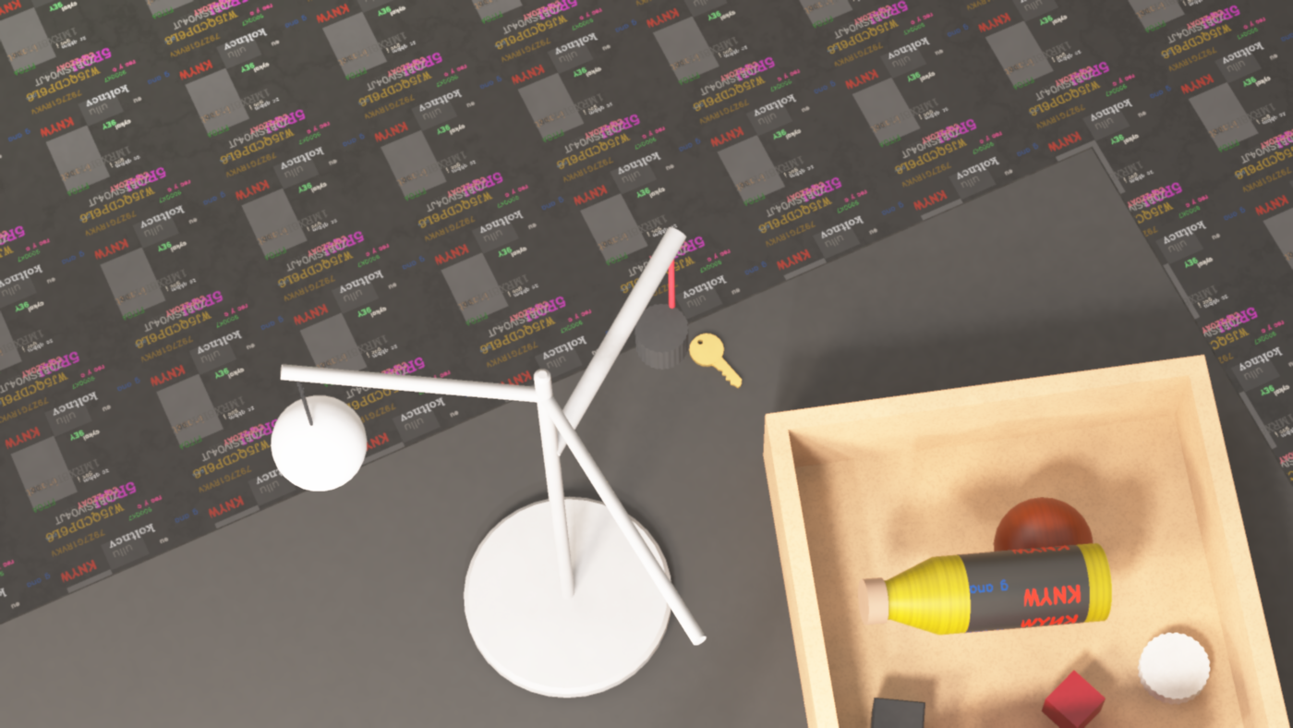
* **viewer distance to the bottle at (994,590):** 2.02 metres
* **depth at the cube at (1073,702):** 2.07 metres
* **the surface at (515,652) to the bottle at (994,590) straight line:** 0.33 metres
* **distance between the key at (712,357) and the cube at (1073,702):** 0.35 metres
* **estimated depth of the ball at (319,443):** 1.85 metres
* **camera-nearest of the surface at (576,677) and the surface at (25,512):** the surface at (576,677)
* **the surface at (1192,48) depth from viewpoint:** 3.26 metres
